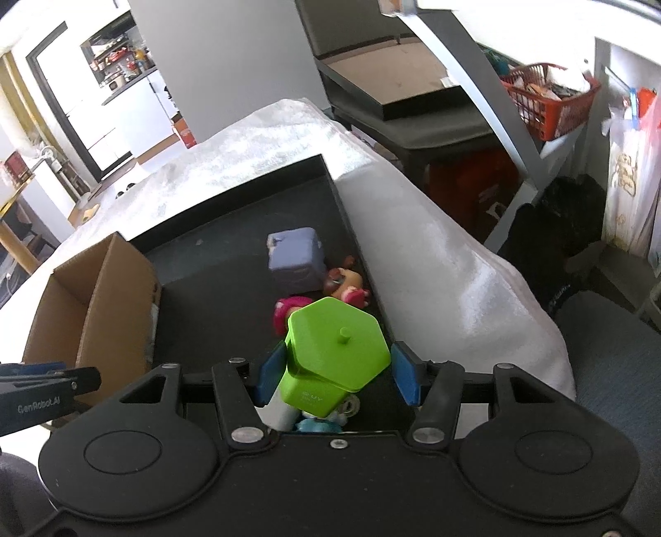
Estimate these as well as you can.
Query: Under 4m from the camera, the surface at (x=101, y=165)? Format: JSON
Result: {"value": true}
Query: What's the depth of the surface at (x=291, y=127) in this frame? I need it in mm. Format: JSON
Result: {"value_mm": 492}
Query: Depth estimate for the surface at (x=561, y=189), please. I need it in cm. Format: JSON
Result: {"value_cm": 46.5}
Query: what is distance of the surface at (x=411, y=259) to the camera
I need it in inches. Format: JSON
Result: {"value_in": 10.2}
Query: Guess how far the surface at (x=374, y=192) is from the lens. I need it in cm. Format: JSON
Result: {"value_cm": 32.8}
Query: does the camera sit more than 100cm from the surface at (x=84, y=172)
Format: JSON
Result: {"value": true}
